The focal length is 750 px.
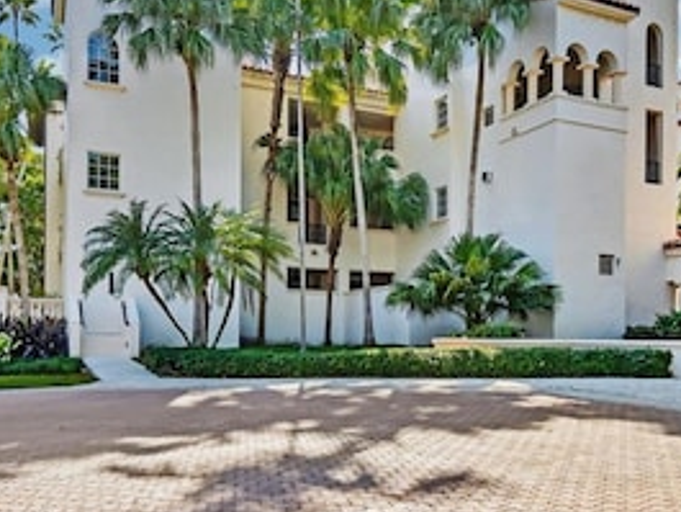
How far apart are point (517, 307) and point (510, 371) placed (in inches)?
202

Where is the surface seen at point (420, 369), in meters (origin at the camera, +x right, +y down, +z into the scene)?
(1.97, 2.79, 18.01)

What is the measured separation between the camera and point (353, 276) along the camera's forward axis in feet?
91.0

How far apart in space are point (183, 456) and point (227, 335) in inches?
633

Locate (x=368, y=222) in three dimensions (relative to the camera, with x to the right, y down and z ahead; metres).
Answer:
(1.09, -1.08, 27.35)

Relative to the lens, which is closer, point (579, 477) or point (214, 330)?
point (579, 477)

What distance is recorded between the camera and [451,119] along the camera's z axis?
27.9m

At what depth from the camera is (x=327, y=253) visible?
26.6 metres

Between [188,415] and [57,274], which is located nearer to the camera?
[188,415]

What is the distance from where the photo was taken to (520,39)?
2549cm

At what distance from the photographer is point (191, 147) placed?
2501cm

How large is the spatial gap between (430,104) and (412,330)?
943 centimetres

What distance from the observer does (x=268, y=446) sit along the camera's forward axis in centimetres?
865

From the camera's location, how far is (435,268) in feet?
74.1

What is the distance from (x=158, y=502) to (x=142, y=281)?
53.0 feet

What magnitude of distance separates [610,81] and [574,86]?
121 centimetres

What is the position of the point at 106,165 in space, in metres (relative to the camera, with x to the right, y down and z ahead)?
(-7.15, -2.64, 24.44)

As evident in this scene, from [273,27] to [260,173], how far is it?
5966 mm

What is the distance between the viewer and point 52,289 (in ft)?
86.7

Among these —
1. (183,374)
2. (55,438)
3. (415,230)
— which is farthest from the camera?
(415,230)

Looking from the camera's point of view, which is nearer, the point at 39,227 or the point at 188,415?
the point at 188,415

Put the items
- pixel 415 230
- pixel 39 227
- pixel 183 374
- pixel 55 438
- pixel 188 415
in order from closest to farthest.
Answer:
pixel 55 438 → pixel 188 415 → pixel 183 374 → pixel 415 230 → pixel 39 227

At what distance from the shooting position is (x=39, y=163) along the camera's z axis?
1446 inches
